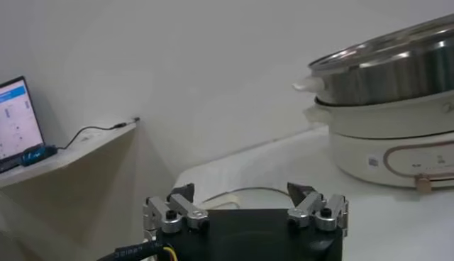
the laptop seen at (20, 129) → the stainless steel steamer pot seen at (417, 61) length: 1048 millimetres
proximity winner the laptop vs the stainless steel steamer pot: the stainless steel steamer pot
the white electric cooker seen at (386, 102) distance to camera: 318 millimetres
